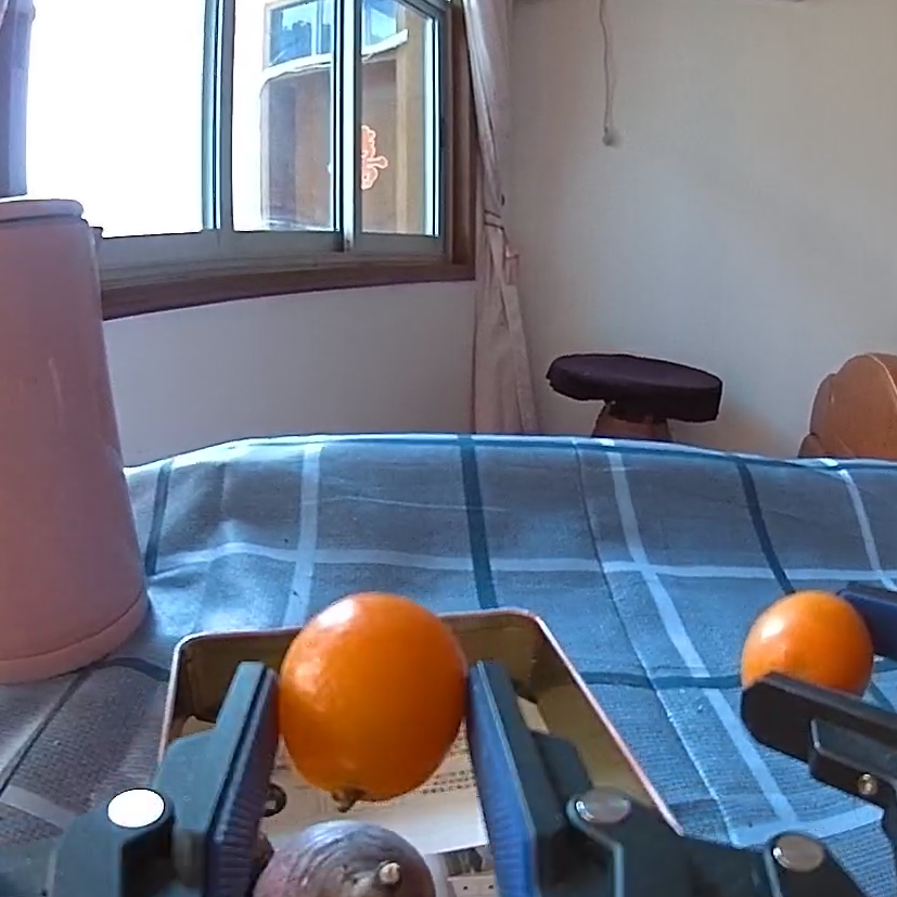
Would a block dropped immediately to the image-right of the orange at (x=374, y=680) crowd the space between the orange at (x=374, y=680) and the pink kettle at (x=12, y=552)?

No.

Suppose the pink kettle at (x=12, y=552) gets packed so it sits right over the orange at (x=374, y=680). In the photo, does the pink kettle at (x=12, y=552) move right or left?

Right.

